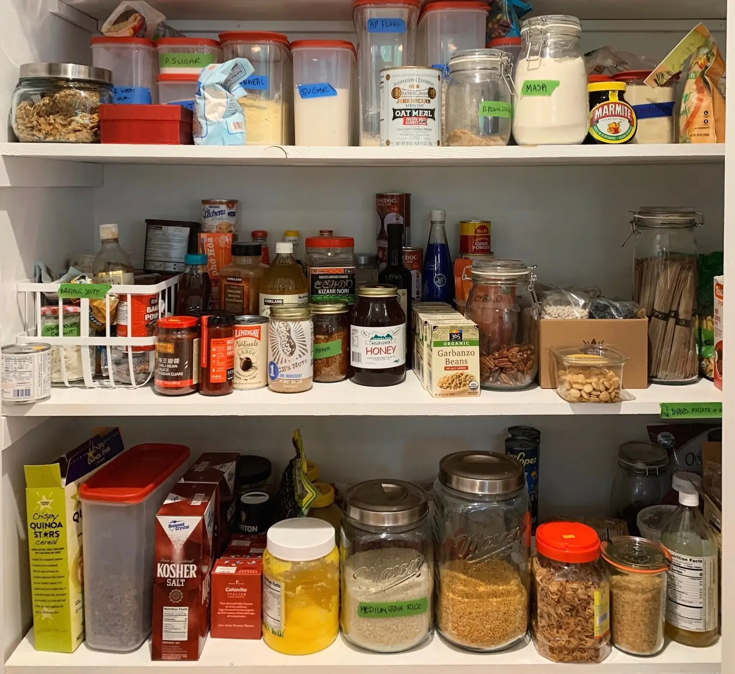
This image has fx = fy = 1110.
For this image, determine the depth of the glass jar with metal lid at pixel (482, 550).
A) 5.3 ft
B) 3.1 ft
C) 1.8 ft
Answer: A
How far does the plastic storage container with red lid at pixel (123, 541) sit from the surface at (143, 41)?
A) 2.4 ft
B) 1.6 ft
C) 3.6 ft
D) 1.1 ft
Answer: A
Check whether the distance from the camera to the plastic storage container with red lid at pixel (123, 541) is below 6.5 ft.
A) Yes
B) No
Answer: A
Give the depth of the jar of dried noodles at pixel (667, 289) relative to the camera.
A) 9.9 ft
B) 5.4 ft
Answer: B
